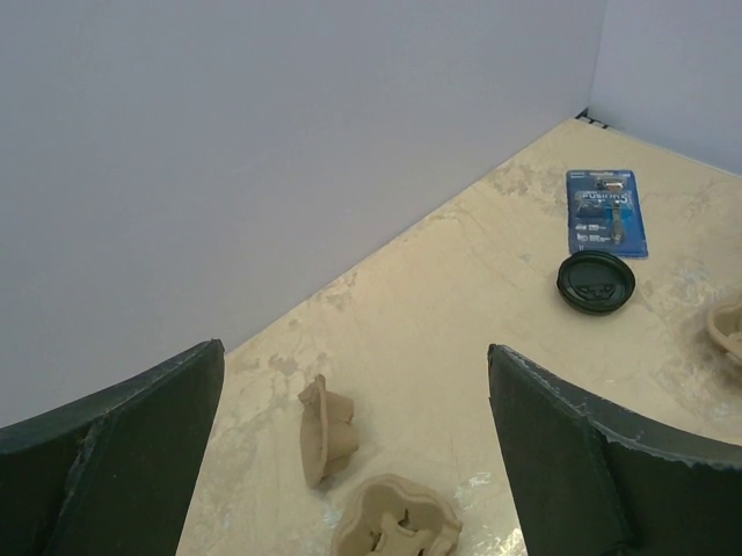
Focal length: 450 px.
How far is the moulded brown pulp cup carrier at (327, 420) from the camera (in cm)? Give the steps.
Physical span ≈ 10.4 cm
Edge pixels: (323, 376), (332, 473)
Apparent span = sqrt((332 - 323)^2 + (473 - 376)^2) = 97 px
Depth = focal length * physical span / apparent span = 450 * 10.4 / 97 = 48.2 cm
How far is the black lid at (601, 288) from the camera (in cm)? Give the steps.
Physical span ≈ 8.8 cm
Edge pixels: (570, 257), (619, 306)
Apparent span = sqrt((619 - 570)^2 + (306 - 257)^2) = 69 px
Depth = focal length * physical span / apparent span = 450 * 8.8 / 69 = 57.4 cm
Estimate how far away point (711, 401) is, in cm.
48.8
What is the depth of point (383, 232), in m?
0.72
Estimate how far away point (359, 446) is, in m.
0.53
